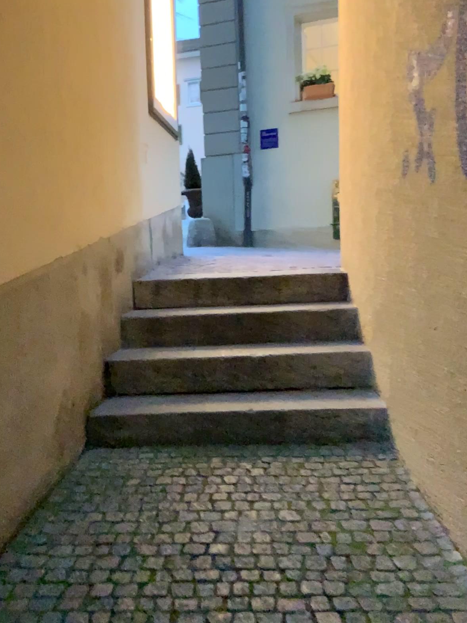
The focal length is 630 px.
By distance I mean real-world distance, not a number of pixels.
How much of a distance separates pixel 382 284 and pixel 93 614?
72.2 inches

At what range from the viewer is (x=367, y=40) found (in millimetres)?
2762

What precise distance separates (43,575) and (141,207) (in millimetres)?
2520

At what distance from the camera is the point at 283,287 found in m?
3.67

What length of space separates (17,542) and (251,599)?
0.78 metres

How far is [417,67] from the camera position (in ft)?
6.86

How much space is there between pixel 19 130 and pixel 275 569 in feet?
5.13

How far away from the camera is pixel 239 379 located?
306cm

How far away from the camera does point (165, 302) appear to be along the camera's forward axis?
3.62 metres

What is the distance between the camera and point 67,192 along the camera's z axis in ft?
8.24

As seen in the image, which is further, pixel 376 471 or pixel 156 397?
pixel 156 397

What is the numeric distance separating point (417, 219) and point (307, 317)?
4.27 ft

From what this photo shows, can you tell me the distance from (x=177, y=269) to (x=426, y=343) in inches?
86.4

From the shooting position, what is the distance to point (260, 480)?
2.38 m

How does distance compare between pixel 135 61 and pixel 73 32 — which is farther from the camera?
pixel 135 61

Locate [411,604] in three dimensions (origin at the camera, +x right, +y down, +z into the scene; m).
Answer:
(0.45, 0.73, 1.59)

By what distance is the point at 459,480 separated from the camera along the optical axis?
1.80 metres

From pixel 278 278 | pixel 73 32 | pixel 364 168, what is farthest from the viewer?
pixel 278 278

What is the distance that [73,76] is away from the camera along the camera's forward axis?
2.57m

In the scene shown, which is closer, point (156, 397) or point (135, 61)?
point (156, 397)

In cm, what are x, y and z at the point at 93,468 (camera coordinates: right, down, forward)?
(-56, 63, 253)

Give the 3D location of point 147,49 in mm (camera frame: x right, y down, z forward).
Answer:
(-552, -1678, 4057)

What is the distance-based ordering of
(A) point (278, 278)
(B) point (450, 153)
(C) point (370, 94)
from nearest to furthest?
(B) point (450, 153), (C) point (370, 94), (A) point (278, 278)
